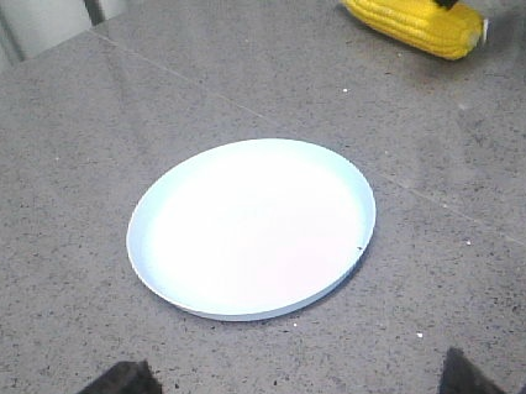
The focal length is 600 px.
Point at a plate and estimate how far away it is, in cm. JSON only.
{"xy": [253, 227], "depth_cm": 46.0}
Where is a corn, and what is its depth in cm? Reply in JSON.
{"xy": [448, 33], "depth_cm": 56.9}
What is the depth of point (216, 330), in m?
0.400
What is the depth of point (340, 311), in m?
0.399
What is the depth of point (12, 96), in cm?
64.4
